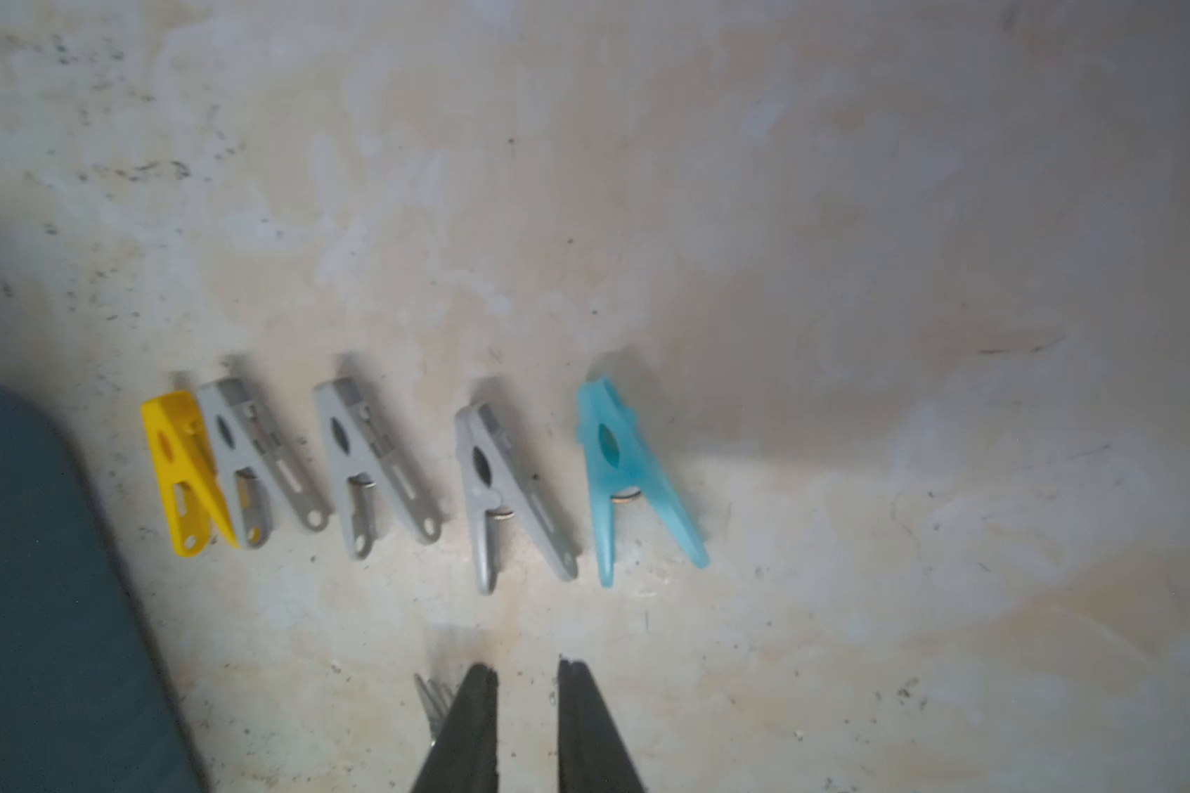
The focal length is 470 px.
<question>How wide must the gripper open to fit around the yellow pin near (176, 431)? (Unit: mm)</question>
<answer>roughly 20 millimeters</answer>
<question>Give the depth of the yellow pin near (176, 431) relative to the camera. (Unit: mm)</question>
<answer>Maybe 154 millimeters.</answer>
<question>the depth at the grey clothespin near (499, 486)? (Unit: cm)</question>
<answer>Depth: 13.4 centimeters.</answer>
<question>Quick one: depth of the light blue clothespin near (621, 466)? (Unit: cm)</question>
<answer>Approximately 12.4 centimeters.</answer>
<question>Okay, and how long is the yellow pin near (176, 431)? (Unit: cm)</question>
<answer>I'd put the yellow pin near (176, 431) at 5.3 centimeters.</answer>
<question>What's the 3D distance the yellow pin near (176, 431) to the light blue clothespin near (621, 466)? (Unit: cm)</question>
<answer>Close to 14.3 centimeters.</answer>
